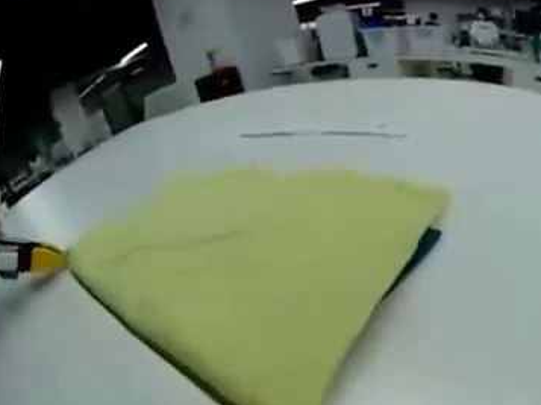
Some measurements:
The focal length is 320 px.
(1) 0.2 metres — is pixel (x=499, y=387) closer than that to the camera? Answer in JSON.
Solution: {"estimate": true}
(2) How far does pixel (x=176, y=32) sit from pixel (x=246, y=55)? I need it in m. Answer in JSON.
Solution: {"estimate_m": 0.95}
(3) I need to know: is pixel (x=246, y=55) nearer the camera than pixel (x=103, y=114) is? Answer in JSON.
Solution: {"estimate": true}
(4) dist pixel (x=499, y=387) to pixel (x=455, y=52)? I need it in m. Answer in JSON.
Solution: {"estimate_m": 2.49}
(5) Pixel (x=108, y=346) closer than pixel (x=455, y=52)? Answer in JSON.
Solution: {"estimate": true}
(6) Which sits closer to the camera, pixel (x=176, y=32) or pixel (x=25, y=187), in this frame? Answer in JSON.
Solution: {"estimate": "pixel (x=176, y=32)"}
